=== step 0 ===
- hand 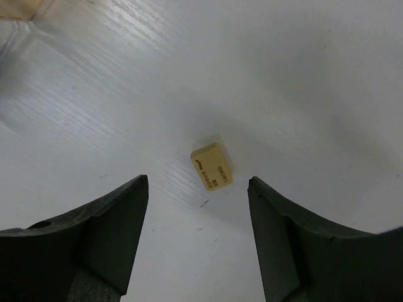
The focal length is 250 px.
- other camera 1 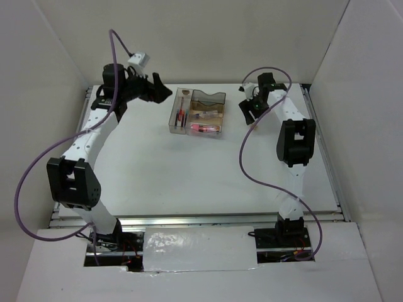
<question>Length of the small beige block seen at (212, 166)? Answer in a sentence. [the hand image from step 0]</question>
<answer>It comes to about 0.034 metres.</answer>
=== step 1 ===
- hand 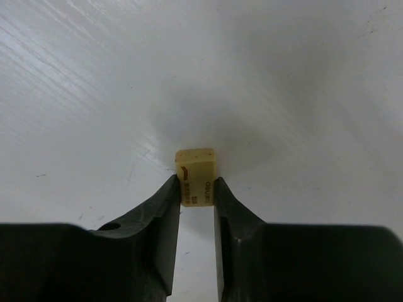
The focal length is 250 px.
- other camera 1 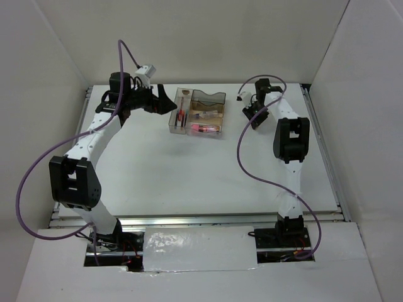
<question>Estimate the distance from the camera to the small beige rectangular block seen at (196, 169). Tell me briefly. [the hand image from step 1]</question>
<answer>Approximately 0.137 metres.</answer>
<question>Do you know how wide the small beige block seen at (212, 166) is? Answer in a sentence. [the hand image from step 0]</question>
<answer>That'd be about 0.024 metres.</answer>
